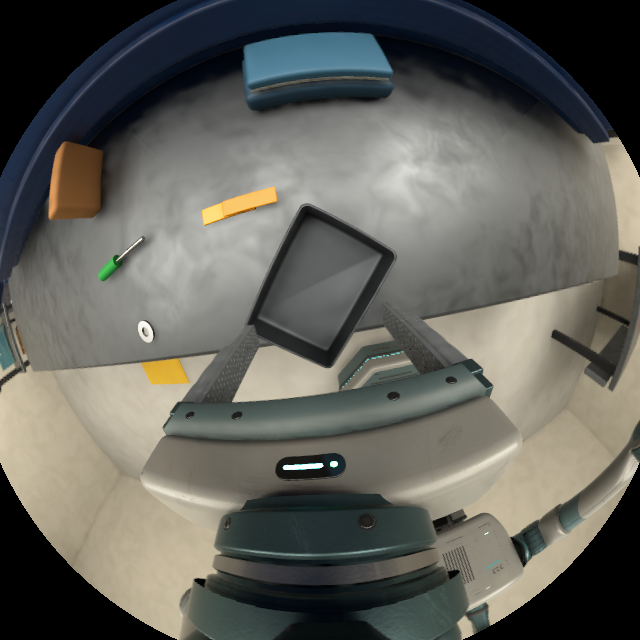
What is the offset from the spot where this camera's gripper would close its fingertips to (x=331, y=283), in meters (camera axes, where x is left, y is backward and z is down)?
(-0.015, -0.040, -0.048)

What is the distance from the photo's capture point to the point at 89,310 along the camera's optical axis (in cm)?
25.2

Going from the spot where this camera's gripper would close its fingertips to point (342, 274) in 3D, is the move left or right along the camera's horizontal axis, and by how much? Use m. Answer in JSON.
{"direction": "right", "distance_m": 0.028}

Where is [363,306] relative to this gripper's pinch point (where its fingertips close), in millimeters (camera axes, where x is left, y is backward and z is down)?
(-48, -18, -19)

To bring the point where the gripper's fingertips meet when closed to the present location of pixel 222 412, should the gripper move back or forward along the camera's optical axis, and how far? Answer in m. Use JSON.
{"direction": "back", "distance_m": 0.135}

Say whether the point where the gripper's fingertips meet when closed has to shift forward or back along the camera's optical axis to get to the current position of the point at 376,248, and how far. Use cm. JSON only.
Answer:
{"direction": "forward", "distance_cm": 2.1}

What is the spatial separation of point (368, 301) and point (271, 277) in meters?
0.110

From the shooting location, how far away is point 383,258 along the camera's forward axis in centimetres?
23.2

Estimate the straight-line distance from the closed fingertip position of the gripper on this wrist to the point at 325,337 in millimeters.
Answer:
66

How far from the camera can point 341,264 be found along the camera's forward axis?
24.1 centimetres

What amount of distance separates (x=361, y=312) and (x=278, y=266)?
10.8 centimetres

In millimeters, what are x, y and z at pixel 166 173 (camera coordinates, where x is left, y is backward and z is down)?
(218, -192, -208)

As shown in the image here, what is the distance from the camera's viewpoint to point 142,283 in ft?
0.798

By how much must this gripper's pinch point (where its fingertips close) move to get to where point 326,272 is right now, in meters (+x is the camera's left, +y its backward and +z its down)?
(-0.009, -0.036, -0.061)

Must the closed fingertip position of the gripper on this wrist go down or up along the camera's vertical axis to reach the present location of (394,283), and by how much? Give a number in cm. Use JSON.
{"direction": "up", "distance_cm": 5.1}

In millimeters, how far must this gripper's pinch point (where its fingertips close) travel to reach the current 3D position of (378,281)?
78

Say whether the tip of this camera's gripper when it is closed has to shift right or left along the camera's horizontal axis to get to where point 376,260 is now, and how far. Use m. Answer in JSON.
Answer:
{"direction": "right", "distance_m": 0.069}

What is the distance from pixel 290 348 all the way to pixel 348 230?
14.5cm

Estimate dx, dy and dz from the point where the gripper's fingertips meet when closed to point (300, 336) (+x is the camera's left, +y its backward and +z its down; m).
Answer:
(0.024, -0.061, 0.016)

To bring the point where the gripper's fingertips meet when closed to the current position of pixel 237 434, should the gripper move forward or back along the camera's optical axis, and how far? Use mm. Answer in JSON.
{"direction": "back", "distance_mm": 147}
